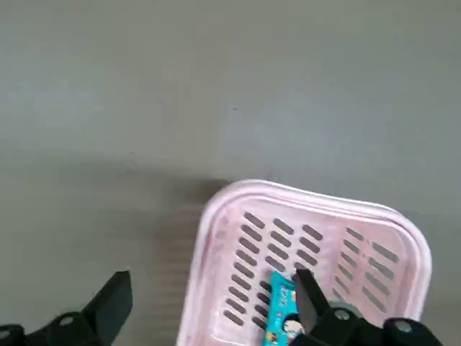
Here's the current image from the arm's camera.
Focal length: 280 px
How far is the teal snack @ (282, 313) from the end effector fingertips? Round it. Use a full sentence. Distance from the claw tips to the teal snack @ (282, 313) is estimated at 25 centimetres.
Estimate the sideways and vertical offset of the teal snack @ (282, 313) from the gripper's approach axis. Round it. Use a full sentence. To line the gripper up with the teal snack @ (282, 313) in its own frame, it should move 7 centimetres right and 15 centimetres down.
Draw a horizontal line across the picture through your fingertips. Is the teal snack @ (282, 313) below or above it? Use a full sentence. The teal snack @ (282, 313) appears below the fingertips in the picture.
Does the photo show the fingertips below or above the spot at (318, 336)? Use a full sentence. In the photo, the fingertips are above the spot at (318, 336).
